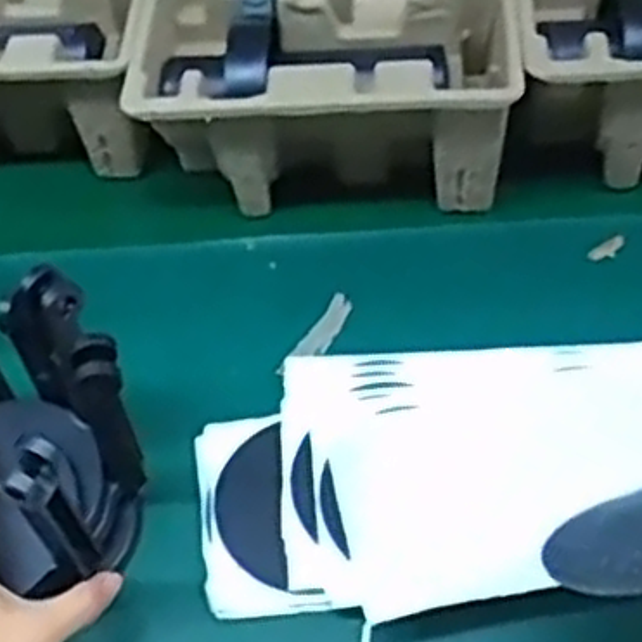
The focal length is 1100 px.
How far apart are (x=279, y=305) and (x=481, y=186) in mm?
141

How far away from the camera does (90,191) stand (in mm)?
737

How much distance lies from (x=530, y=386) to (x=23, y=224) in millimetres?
371

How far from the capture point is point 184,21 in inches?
27.64

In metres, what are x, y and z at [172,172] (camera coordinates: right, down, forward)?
(-0.099, -0.099, 0.719)

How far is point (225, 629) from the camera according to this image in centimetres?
53.9

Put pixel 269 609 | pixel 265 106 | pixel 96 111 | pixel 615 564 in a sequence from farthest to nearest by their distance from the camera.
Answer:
pixel 96 111, pixel 265 106, pixel 269 609, pixel 615 564

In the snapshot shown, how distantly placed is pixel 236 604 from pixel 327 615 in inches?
1.79

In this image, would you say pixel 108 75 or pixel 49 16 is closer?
pixel 108 75

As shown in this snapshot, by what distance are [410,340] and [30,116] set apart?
288mm

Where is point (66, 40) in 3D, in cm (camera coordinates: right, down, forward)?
(-16.1, -17.8, 67.9)

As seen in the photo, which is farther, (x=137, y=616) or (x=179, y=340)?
(x=179, y=340)

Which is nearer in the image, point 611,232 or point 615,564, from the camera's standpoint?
point 615,564

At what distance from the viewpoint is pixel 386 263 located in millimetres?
654

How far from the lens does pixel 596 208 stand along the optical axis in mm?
665

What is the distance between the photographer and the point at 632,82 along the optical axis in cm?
60.3

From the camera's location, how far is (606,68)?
59.7 centimetres

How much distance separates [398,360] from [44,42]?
0.29 m

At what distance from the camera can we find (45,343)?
50.8 centimetres

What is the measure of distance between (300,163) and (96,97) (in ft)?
0.44

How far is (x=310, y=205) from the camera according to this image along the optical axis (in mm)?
703

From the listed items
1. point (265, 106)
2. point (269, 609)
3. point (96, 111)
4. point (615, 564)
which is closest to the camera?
point (615, 564)

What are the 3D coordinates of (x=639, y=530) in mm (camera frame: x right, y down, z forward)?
(118, 77, 424)
